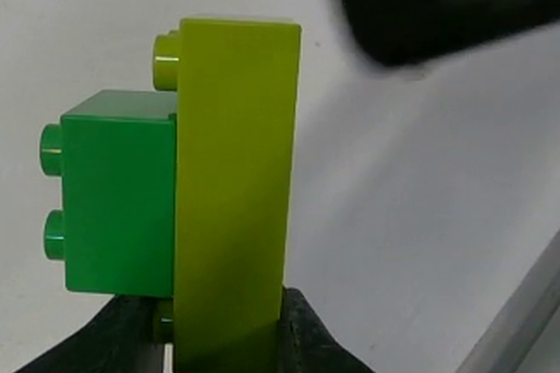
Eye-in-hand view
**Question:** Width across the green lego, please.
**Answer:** 19 millimeters or so.

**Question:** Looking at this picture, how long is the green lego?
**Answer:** That's around 39 millimeters.

